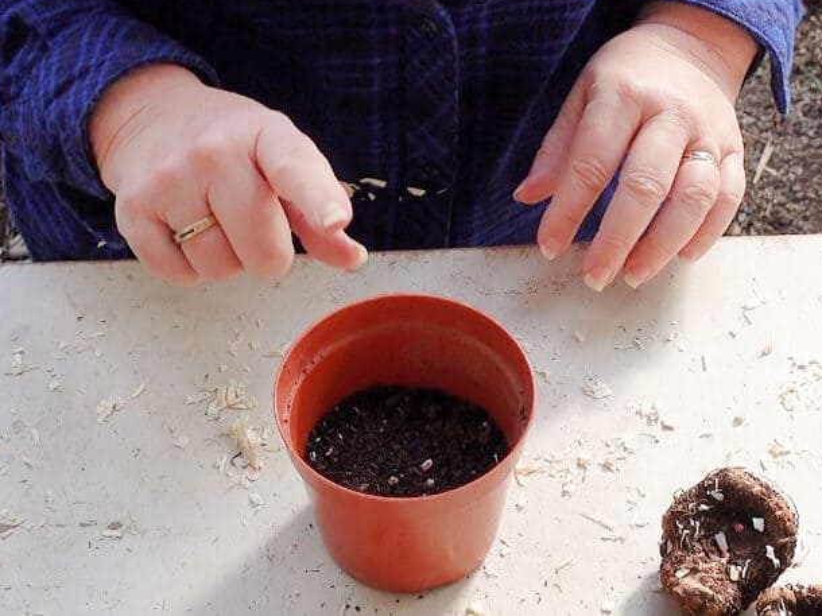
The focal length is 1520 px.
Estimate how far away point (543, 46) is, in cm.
93.9
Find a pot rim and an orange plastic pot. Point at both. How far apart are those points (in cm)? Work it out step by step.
Pot rim: at (425, 498), depth ≈ 69.0 cm
Orange plastic pot: at (408, 363), depth ≈ 78.0 cm
Gap in the image plane ≈ 5.5 cm
Depth gap = 78.0 - 69.0 = 9.0 cm
Straight-line distance = √(gap in the image plane² + depth gap²) = √(5.5² + 9.0²) = 10.5 cm
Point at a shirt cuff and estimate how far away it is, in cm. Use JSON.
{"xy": [82, 92], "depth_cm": 82.1}
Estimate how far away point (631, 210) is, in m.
0.831
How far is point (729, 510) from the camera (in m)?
0.749
